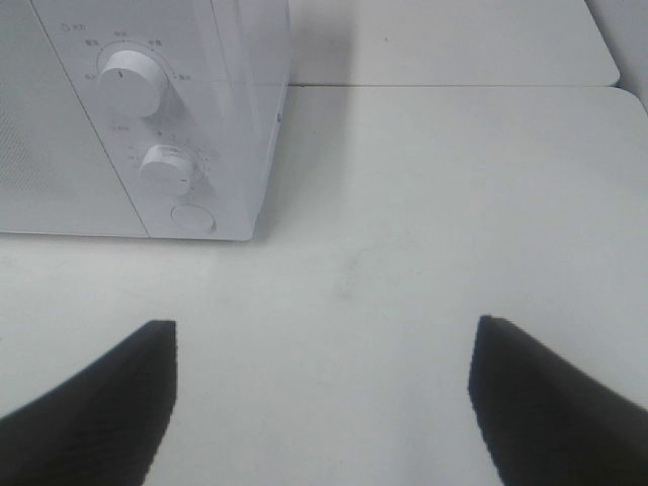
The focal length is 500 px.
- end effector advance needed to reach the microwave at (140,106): 22.0 centimeters.
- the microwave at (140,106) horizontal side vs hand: Left.
